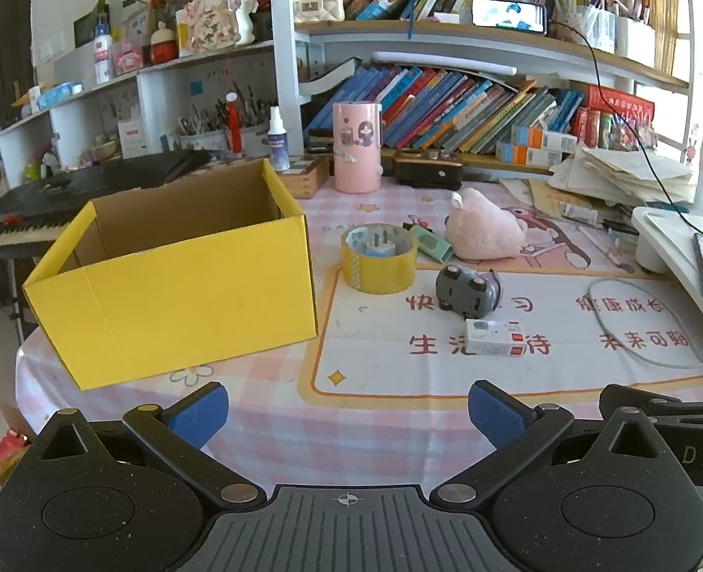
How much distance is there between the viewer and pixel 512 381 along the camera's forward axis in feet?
0.91

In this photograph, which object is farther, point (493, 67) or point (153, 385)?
point (493, 67)

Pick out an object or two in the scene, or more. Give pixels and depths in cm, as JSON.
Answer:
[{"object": "white bookshelf", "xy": [447, 39], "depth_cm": 66.7}, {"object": "black keyboard", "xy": [50, 201], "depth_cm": 71.1}]

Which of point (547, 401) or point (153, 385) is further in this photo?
point (153, 385)

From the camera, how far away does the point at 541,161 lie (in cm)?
69.9

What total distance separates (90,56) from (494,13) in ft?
3.73

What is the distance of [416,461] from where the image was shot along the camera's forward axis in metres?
0.26

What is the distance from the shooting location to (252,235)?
0.26 m

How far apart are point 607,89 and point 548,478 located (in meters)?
0.96

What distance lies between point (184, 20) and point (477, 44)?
0.65 m

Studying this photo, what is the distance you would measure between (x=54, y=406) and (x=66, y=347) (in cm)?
21.5

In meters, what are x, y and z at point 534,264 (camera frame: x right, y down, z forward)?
(0.233, -0.028, 0.431)

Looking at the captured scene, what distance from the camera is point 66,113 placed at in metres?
0.82

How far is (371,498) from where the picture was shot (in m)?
0.06

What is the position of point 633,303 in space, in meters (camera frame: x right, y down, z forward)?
(0.341, 0.019, 0.354)

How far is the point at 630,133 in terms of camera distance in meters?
0.62

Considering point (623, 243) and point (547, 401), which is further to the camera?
point (623, 243)

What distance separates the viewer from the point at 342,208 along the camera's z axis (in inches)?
23.40
